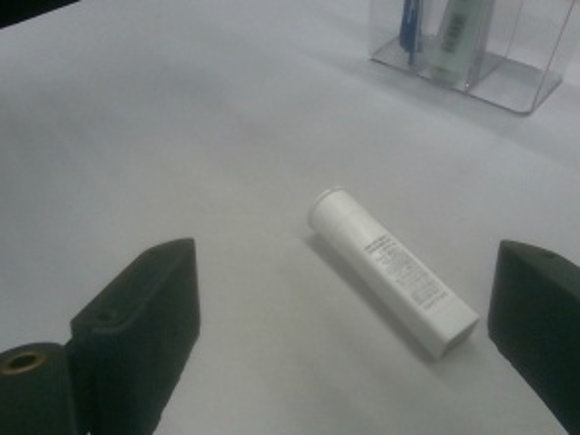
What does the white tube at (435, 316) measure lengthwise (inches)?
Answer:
3.5 inches
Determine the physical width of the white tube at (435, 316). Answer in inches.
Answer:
0.9 inches
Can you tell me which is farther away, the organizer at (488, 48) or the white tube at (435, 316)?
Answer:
the organizer
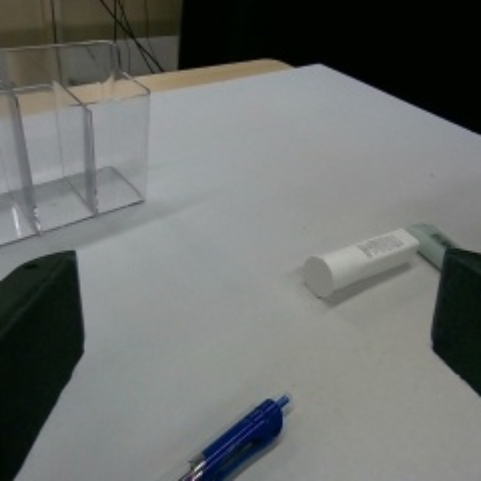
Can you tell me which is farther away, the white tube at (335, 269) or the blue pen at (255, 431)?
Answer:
the white tube
